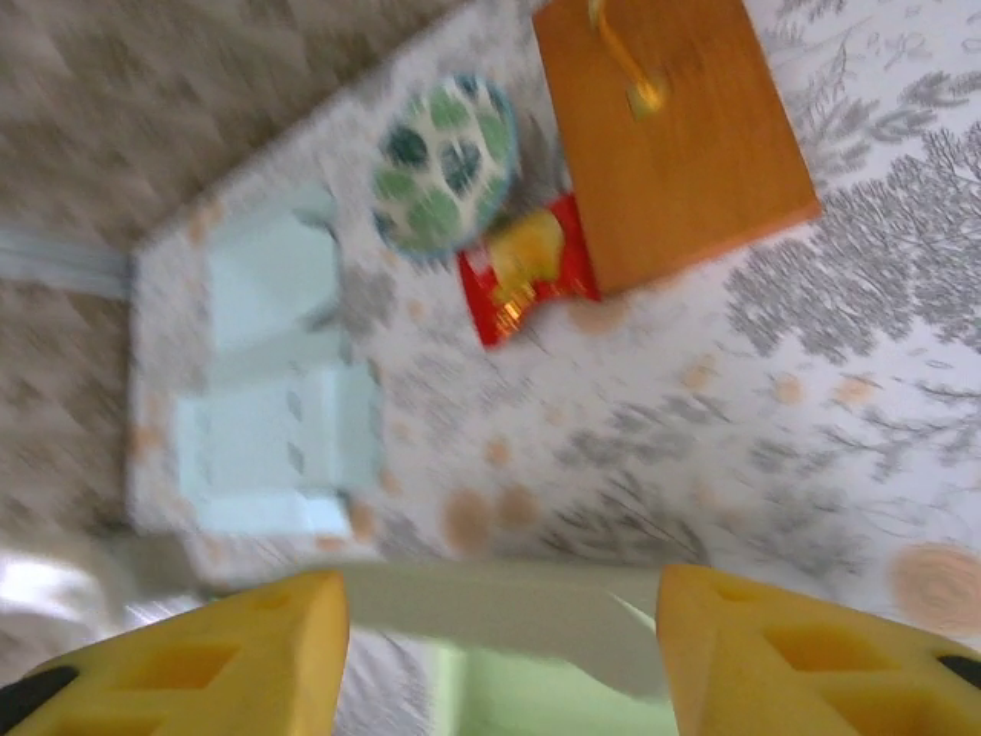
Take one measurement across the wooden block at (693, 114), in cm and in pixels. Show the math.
Real size ≈ 12.1 cm
Opposite edges: (566, 151), (776, 91)
Apparent size = sqrt((776 - 566)^2 + (151 - 91)^2) = 218 px
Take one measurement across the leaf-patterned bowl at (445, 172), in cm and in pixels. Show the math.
Real size ≈ 12.2 cm
Opposite edges: (409, 257), (478, 78)
Apparent size = sqrt((478 - 409)^2 + (257 - 78)^2) = 192 px
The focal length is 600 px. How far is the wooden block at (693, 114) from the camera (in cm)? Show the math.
Depth = focal length * real size / apparent size = 600 * 12.1 / 218 = 33.3 cm
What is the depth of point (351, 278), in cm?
51.1
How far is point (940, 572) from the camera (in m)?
0.253
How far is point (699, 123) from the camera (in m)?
0.324
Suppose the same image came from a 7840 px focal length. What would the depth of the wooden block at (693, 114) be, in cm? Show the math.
Depth = focal length * real size / apparent size = 7840 * 12.1 / 218 = 435.2 cm
